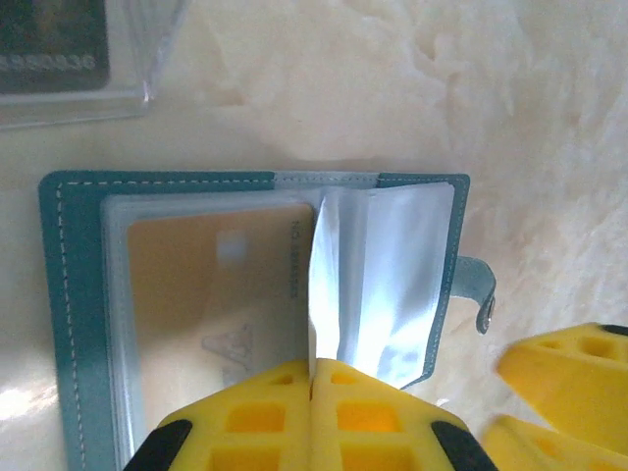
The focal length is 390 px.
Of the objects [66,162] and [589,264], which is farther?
[589,264]

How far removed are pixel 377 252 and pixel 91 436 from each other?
0.102 m

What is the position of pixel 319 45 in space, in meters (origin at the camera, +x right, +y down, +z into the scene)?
(0.004, -0.060, 0.119)

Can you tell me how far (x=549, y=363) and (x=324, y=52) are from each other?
0.415 ft

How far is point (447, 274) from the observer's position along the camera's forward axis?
176 millimetres

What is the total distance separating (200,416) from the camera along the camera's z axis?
6.5cm

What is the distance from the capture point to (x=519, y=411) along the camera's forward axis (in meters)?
0.299

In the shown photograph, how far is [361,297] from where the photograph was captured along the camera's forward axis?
0.455 feet

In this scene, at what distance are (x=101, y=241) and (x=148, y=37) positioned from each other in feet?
0.164

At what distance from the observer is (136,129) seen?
9.4 cm

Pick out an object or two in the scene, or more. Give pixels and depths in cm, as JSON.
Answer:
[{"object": "gold card", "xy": [216, 294], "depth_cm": 10.9}, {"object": "upright sleeve", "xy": [325, 279], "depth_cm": 12.6}]

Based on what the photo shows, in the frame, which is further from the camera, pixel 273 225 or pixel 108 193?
pixel 273 225

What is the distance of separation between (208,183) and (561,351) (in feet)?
0.415

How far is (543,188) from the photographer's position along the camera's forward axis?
234 mm

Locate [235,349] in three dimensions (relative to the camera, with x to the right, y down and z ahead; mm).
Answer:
(-22, 34, 117)

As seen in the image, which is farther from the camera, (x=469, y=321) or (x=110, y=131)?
(x=469, y=321)

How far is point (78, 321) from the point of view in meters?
0.094

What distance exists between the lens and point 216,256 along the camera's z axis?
107mm
